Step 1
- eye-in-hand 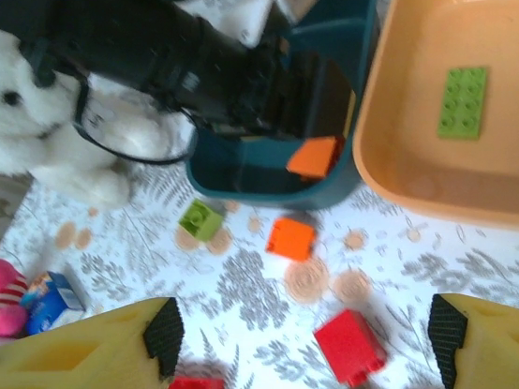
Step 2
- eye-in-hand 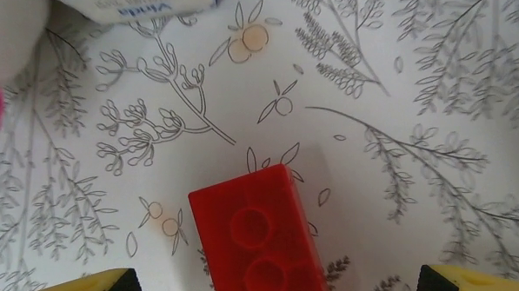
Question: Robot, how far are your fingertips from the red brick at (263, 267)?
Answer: 1.0 centimeters

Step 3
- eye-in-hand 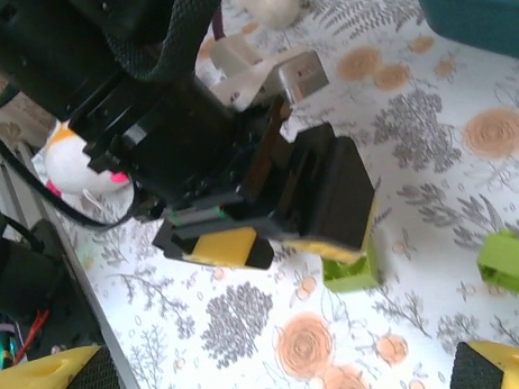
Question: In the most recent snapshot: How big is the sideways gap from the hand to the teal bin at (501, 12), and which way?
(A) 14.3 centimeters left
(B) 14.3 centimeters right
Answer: B

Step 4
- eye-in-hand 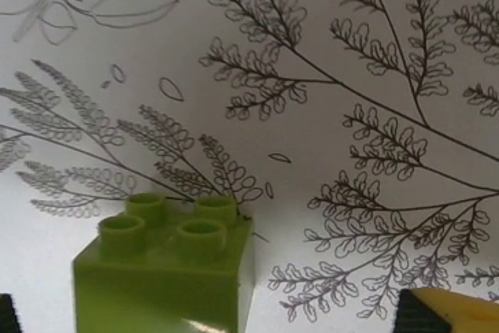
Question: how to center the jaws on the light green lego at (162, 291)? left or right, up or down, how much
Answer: 0.8 centimeters left, 0.1 centimeters up

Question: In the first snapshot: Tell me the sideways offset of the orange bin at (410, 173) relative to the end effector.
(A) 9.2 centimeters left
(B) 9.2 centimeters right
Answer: B

